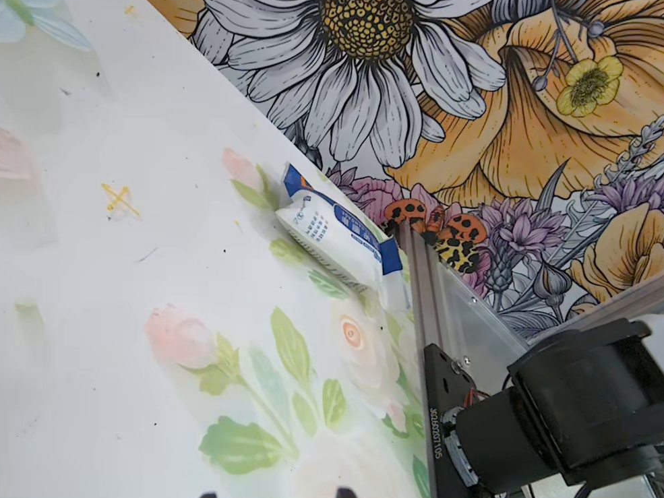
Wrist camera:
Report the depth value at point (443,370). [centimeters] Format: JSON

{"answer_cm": 43.7}

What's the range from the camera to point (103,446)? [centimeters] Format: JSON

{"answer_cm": 17.8}

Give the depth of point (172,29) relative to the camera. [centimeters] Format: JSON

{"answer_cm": 44.0}

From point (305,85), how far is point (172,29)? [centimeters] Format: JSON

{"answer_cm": 16.8}

